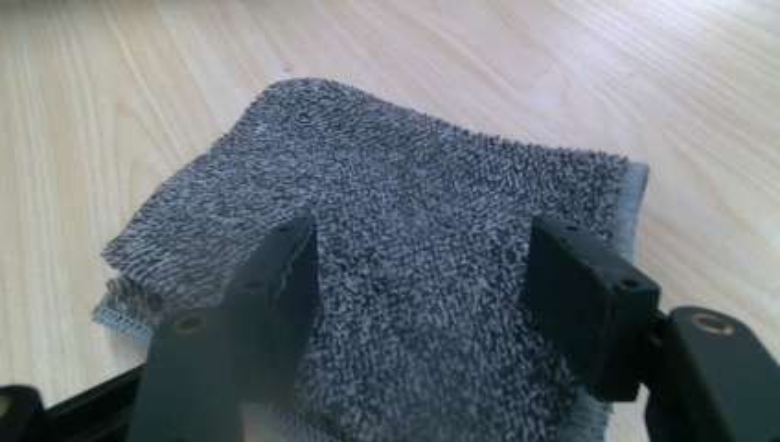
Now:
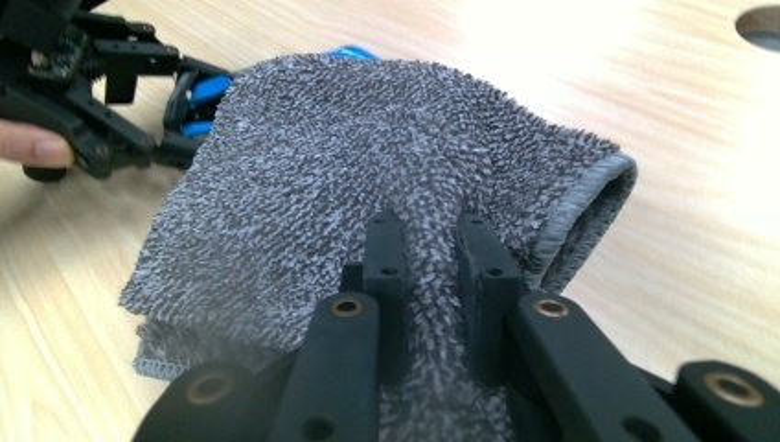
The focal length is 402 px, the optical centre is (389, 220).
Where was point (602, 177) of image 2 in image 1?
moved
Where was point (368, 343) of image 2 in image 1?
on the gripper
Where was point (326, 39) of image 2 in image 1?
out of view
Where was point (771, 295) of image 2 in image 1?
out of view
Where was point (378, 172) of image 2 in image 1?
moved
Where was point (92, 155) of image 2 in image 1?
moved
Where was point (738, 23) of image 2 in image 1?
out of view
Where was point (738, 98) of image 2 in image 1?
out of view
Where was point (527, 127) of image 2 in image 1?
moved
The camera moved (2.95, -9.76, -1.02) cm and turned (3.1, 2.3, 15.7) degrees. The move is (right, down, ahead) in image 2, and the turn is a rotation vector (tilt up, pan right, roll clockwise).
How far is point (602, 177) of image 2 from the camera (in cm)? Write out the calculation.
In image 1: it moved, so can't triangulate
Depth ~ 11.6 cm
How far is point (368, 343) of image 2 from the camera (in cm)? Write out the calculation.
In image 1: it moves with the camera, so can't triangulate
Depth ~ 6.0 cm
